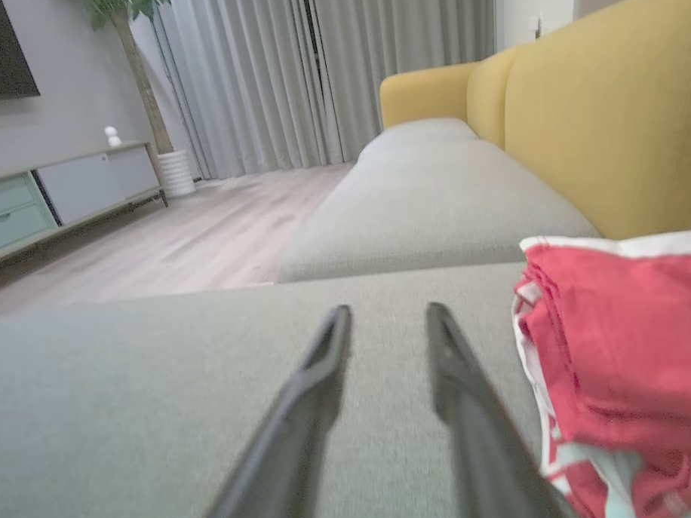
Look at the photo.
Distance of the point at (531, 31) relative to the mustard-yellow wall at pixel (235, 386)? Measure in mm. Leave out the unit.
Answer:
No mustard-yellow wall in view
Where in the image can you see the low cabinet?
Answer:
(14, 203)
